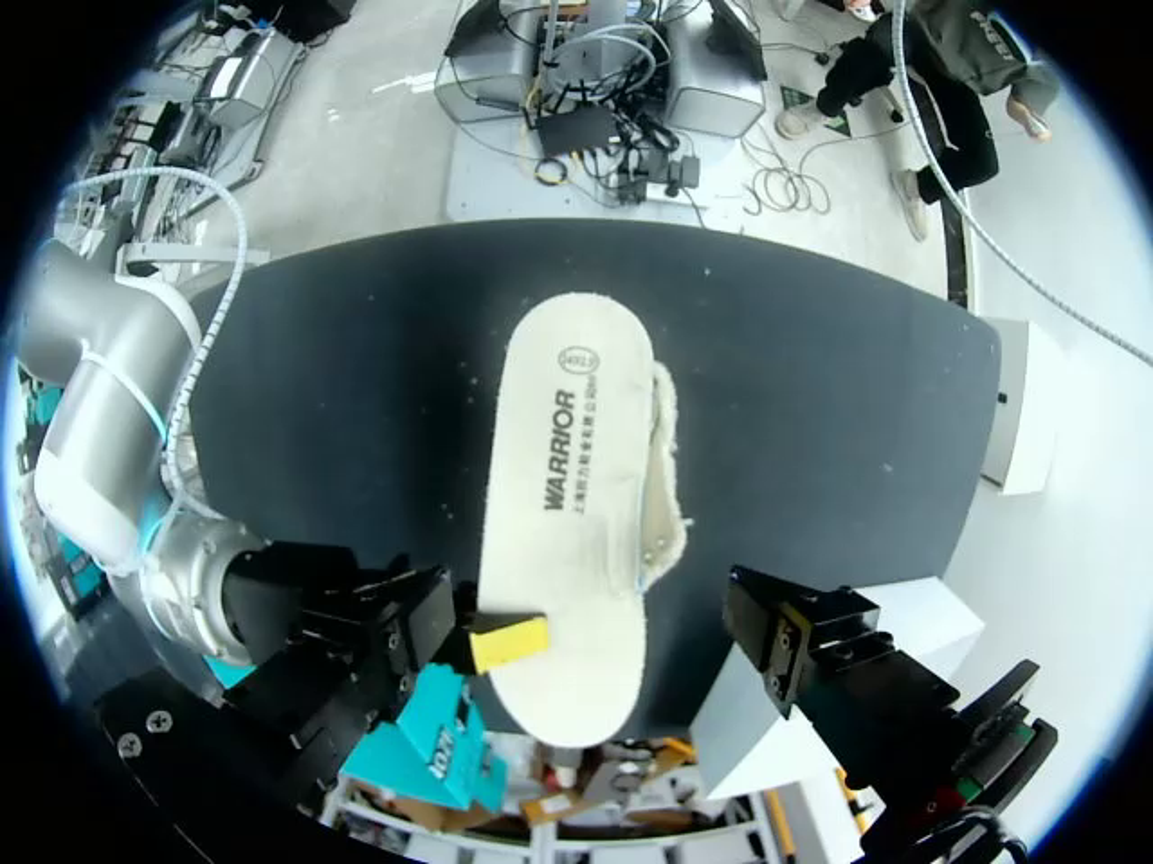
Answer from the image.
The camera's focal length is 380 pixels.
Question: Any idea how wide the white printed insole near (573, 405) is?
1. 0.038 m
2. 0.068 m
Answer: 2

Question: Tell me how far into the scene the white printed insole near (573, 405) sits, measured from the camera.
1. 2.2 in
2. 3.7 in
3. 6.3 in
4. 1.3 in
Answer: 3

